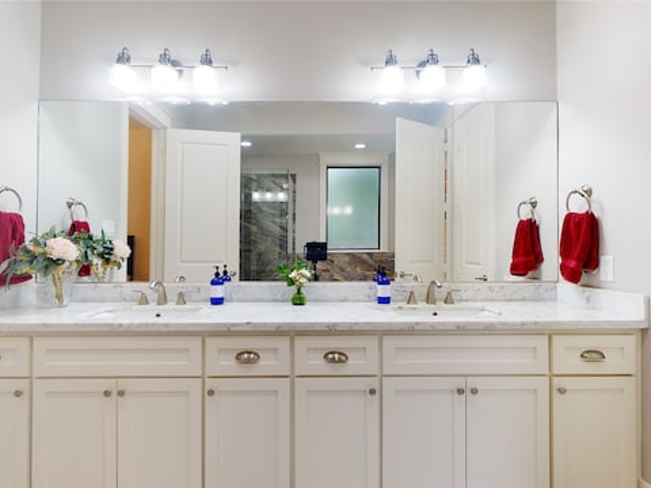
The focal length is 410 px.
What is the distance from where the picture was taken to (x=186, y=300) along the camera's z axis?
87.3 inches

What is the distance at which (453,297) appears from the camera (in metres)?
2.28

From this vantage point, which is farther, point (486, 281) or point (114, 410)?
point (486, 281)

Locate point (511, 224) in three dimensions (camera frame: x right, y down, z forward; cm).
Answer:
(105, -11, 233)

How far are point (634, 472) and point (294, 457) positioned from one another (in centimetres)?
138

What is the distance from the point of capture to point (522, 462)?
166 centimetres

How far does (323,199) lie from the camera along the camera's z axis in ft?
7.56

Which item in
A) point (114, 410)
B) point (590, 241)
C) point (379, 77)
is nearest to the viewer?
point (114, 410)

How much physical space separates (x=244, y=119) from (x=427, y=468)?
1918mm

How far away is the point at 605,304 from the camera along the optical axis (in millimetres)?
1903

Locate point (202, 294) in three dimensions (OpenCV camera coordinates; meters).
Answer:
(-0.68, 0.28, 2.23)

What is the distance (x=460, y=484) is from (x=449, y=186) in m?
1.47

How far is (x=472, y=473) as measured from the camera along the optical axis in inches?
64.8

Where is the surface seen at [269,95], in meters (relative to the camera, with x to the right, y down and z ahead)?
(-0.32, -0.84, 2.29)

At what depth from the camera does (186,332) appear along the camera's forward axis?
5.32ft

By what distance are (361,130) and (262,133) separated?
1.84ft

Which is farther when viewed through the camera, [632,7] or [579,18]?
[579,18]

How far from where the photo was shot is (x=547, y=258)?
2.31 m

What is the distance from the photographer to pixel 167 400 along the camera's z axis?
1.61m

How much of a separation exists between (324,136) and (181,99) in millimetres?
830

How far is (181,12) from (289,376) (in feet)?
6.68

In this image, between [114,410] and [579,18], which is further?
[579,18]

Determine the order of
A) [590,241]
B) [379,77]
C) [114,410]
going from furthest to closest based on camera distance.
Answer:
[379,77], [590,241], [114,410]
